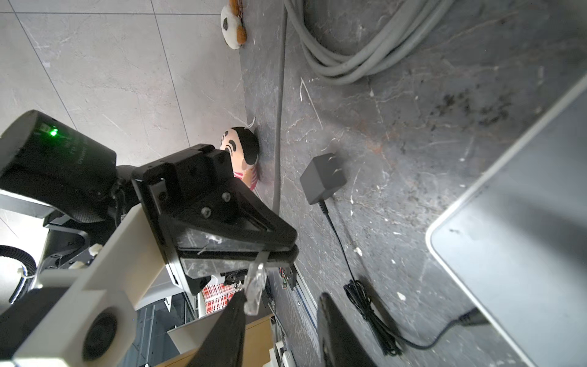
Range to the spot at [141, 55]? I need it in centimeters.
51.4
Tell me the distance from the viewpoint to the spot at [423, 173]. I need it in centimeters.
12.8
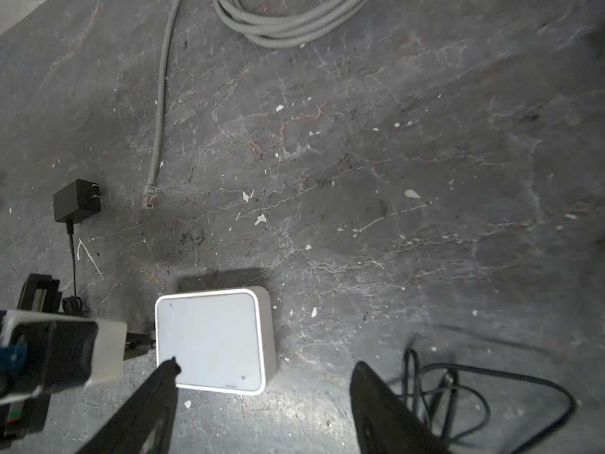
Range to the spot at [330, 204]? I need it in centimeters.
19.6
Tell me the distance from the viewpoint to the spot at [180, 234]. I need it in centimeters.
23.5
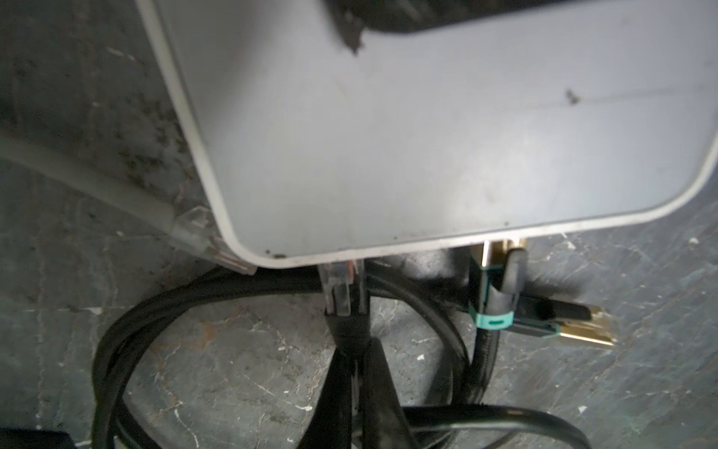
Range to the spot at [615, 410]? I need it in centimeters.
13.0
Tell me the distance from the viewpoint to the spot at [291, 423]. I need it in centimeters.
12.5
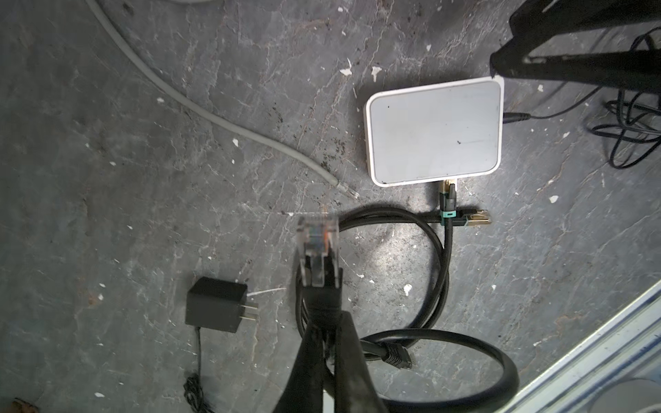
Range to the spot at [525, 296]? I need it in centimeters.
24.5
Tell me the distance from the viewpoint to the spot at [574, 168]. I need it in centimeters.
21.4
